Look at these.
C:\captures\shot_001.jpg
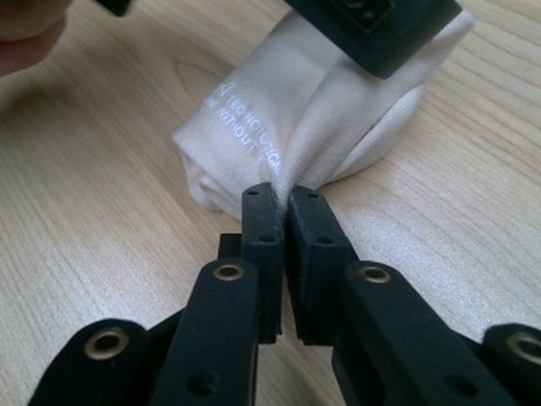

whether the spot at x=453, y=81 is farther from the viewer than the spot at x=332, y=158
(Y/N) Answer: Y
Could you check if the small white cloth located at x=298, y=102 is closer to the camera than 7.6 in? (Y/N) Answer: Y
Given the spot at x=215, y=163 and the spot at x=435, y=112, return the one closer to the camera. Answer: The spot at x=215, y=163, I think.
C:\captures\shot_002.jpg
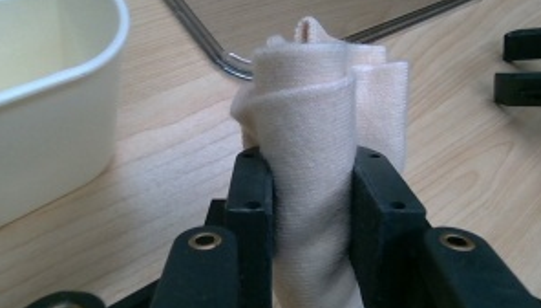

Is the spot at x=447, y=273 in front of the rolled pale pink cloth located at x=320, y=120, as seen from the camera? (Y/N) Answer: Y
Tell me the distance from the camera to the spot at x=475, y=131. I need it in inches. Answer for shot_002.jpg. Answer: About 10.4 in.
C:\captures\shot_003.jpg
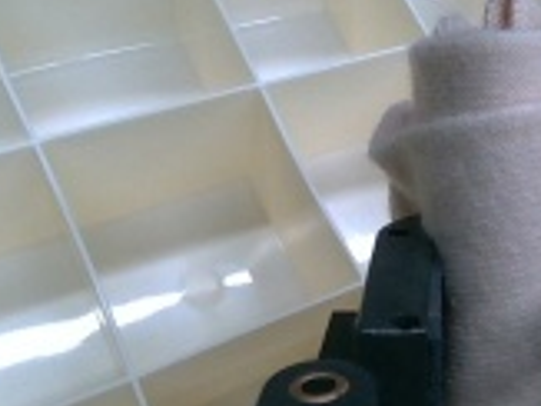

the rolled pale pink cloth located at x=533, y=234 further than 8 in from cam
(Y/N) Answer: N
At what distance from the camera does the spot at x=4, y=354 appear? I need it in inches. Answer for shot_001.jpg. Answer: Maybe 4.1 in.
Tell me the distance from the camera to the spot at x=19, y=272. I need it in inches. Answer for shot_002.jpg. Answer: It's about 5.7 in away.
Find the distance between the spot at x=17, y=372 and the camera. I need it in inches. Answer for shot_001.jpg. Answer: Close to 4.0 in.
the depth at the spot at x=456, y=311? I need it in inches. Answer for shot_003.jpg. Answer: That's 3.5 in.
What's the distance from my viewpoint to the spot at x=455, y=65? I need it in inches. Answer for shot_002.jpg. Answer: 11.7 in from the camera.
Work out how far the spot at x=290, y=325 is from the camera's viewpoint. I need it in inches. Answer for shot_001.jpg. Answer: Around 3.7 in.
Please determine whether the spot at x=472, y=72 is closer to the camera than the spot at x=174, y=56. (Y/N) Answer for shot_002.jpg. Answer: N
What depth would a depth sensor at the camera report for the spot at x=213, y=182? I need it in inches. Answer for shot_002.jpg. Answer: 7.4 in or so.
